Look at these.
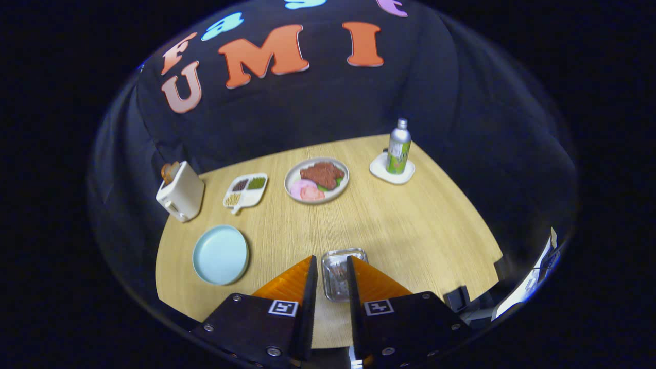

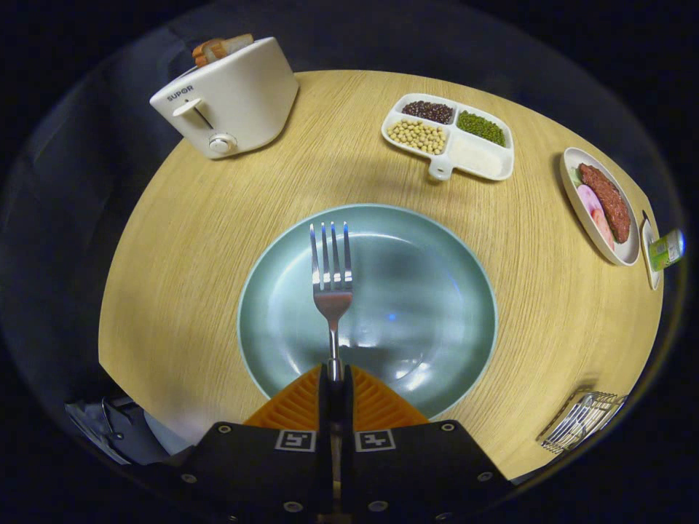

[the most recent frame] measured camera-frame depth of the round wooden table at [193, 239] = 259 mm
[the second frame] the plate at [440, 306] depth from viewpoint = 192 mm
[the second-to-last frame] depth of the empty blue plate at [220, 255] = 369 mm
